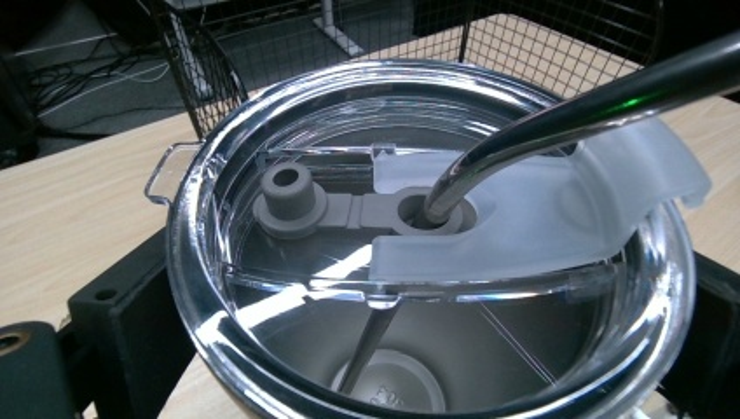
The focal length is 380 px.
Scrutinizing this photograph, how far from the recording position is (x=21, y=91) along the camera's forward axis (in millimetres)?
1486

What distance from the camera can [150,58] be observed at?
1.90 metres

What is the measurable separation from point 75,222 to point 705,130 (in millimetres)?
636

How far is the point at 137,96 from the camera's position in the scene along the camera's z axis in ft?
5.43

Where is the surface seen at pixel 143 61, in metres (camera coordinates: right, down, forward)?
(-1.118, -0.731, 1.868)

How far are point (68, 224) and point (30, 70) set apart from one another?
2.10 m

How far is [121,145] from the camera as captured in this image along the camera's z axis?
0.40 metres

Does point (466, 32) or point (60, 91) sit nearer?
point (466, 32)

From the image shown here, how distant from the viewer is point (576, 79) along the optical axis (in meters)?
0.49

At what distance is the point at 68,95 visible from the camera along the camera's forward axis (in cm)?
166.2

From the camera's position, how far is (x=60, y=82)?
173.8 cm

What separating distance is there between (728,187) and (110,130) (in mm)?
1796

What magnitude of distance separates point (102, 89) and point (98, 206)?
1.75 m

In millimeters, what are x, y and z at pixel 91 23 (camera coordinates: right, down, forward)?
(-1356, -907, 1837)

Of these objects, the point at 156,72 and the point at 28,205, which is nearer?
the point at 28,205

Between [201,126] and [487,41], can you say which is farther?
[487,41]

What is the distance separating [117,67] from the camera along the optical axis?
1.84 metres
